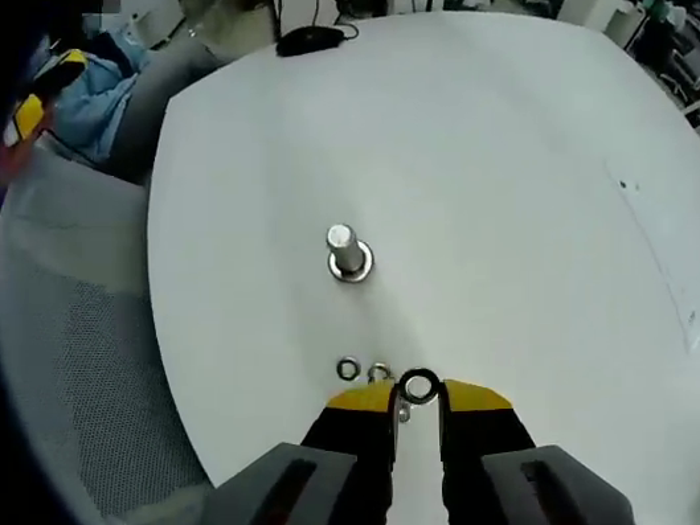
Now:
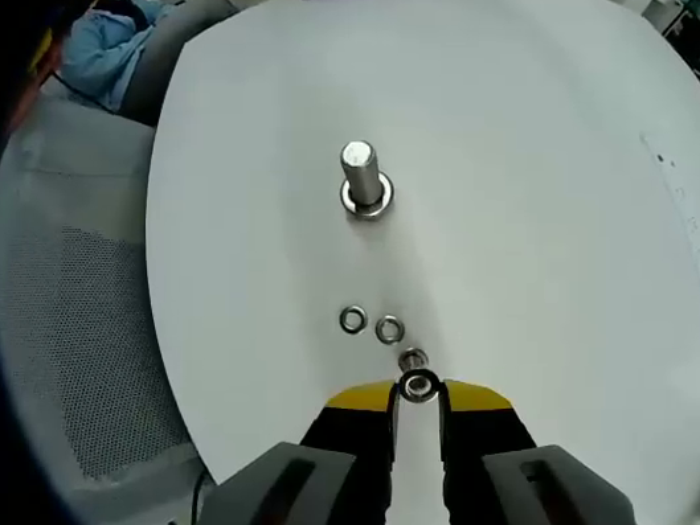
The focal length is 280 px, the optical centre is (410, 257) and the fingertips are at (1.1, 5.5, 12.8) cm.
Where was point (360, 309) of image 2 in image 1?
[354, 359]
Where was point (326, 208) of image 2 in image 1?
[315, 272]
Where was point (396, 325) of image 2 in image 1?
[385, 371]
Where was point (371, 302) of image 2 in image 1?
[362, 354]
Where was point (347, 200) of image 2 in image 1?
[334, 268]
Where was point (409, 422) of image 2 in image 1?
[409, 426]
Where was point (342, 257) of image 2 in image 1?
[333, 316]
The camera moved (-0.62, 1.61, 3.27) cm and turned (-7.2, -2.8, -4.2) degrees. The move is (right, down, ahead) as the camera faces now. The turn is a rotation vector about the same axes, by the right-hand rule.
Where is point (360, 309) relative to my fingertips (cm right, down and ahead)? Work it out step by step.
Match in image 1: (354, 359)
Lens distortion: small
Corrected for the turn = (354, 359) rotated by (7.2, 2.8, 4.2) degrees = (364, 316)
Disparity in y = 316 − 309 = 7 px, too small to triangulate
Estimated depth ≈ 18.5 cm
Right of the camera = (x − centre x) × depth ÷ focal length = (360 − 410) × 18.5 ÷ 280 = -3.3 cm
Down from the camera = (y − centre y) × depth ÷ focal length = (309 − 257) × 18.5 ÷ 280 = 3.4 cm
Offset = (right, down, depth) − fingertips = (-3.3, 3.4, 18.5) − (1.1, 5.5, 12.8) = (-4.4, -2.1, 5.7) cm
Between the fingers? no
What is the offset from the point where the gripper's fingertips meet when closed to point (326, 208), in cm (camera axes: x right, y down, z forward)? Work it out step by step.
Match in image 1: (315, 272)
Lens distortion: too large to triangulate
Estimated depth ≈ 19.8 cm
Right of the camera ≈ -6.2 cm
Down from the camera ≈ -3.6 cm
Offset = (right, down, depth) − fingertips = (-6.2, -3.6, 19.8) − (1.1, 5.5, 12.8) = (-7.3, -9.1, 7.0) cm
Between the fingers? no
